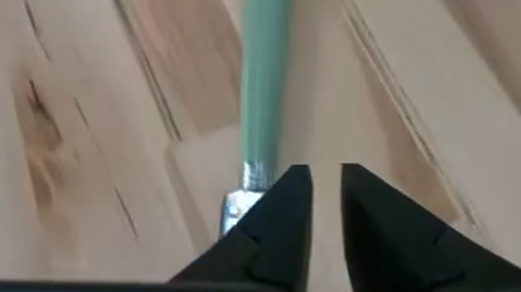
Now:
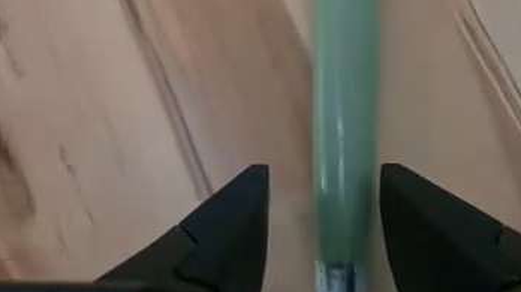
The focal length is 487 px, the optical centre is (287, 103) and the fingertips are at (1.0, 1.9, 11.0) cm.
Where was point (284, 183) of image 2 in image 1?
[224, 121]
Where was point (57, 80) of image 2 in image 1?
[74, 62]
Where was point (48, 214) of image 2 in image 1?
[69, 143]
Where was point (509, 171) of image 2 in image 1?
[381, 127]
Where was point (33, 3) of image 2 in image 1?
[58, 14]
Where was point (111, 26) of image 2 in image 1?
[110, 28]
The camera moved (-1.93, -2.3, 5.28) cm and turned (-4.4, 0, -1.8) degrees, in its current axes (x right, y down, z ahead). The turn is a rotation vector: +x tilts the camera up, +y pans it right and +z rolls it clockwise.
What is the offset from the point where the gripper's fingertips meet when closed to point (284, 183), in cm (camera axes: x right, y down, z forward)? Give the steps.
Same point in image 1: (224, 121)
Lens distortion: small
Corrected for the turn = (224, 121) rotated by (4.4, 0, 1.8) degrees = (224, 82)
Parallax in y = 82 − 183 = -101 px
Pixels from centre = 82 − 103 = -21 px
Depth = (focal length × move down − pixels from centre × move ahead) / parallax = (487 × (-2.3) − (-21) × 5.28) / (-101) = (-1120.1 − (-110.88)) / (-101) = -1009.22 / (-101) = 10.0 cm
Right of the camera = (x − centre x) × depth / focal length = (284 − 287) × 10.0 / 487 = -0.1 cm
Down from the camera = (y − centre y) × depth / focal length = (183 − 103) × 10.0 / 487 = 1.6 cm
From the fingertips = (right, down, depth) − fingertips = (-0.1, 1.6, 10.0) − (1.0, 1.9, 11.0) = (-1.1, -0.3, -1.0) cm
Between the fingers? yes
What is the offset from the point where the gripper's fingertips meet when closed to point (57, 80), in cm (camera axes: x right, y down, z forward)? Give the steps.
Same point in image 1: (74, 62)
Lens distortion: small
Corrected for the turn = (74, 62) rotated by (4.4, 0, 1.8) degrees = (74, 17)
Parallax in y = 17 − 80 = -63 px
Pixels from centre = 17 − 103 = -86 px
Depth = (focal length × move down − pixels from centre × move ahead) / parallax = (487 × (-2.3) − (-86) × 5.28) / (-63) = (-1120.1 − (-454.08)) / (-63) = -666.02 / (-63) = 10.6 cm
Right of the camera = (x − centre x) × depth / focal length = (57 − 287) × 10.6 / 487 = -5.0 cm
Down from the camera = (y − centre y) × depth / focal length = (80 − 103) × 10.6 / 487 = -0.5 cm
From the fingertips = (right, down, depth) − fingertips = (-5.0, -0.5, 10.6) − (1.0, 1.9, 11.0) = (-6.0, -2.4, -0.4) cm
Between the fingers? no
